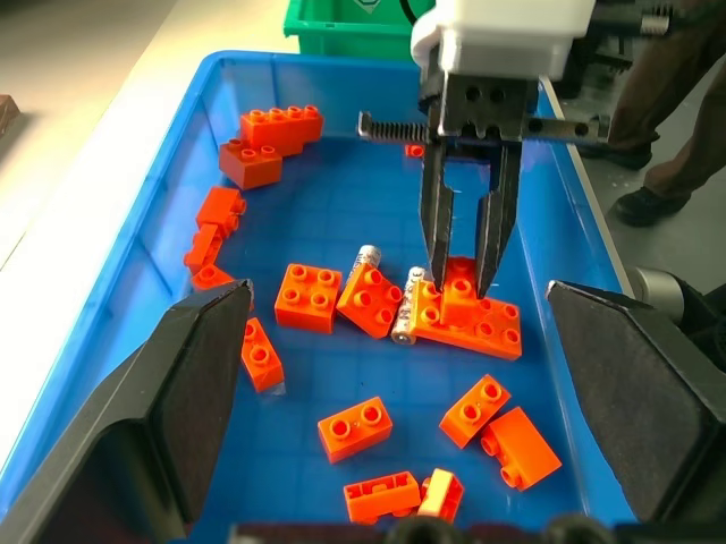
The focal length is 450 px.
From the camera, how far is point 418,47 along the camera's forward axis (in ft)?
0.591

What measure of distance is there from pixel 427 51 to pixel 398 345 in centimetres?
13.5

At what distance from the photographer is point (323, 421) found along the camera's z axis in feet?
0.606

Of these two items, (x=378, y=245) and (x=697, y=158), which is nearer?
(x=378, y=245)

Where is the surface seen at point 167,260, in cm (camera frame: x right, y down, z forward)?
(-9.6, -0.7, 21.5)

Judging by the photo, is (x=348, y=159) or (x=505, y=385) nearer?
(x=505, y=385)

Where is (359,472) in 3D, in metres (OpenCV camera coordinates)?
(-0.003, 0.083, 0.188)

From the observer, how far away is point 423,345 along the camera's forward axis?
0.739 feet

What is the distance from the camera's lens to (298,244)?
261mm

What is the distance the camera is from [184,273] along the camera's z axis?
0.231 m

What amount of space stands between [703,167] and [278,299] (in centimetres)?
136.7

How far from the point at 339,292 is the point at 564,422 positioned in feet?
0.401

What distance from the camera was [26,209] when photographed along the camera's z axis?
27.4 centimetres

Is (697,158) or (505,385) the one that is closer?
(505,385)

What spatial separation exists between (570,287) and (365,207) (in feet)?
0.645

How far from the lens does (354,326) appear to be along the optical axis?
23.0 centimetres

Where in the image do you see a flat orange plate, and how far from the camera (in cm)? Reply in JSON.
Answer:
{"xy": [487, 322], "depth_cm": 21.8}

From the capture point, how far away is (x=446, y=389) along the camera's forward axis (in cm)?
21.2
